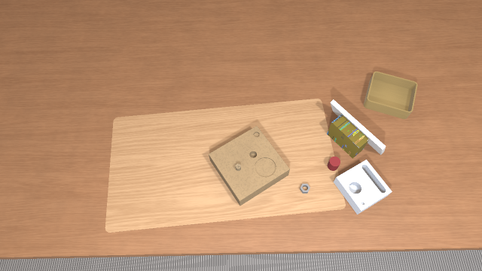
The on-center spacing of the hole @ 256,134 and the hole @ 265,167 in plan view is 83 mm.
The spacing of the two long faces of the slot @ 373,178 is 13 mm.
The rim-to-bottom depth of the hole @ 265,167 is 3 mm.
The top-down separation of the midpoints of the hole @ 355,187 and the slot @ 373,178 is 48 mm.
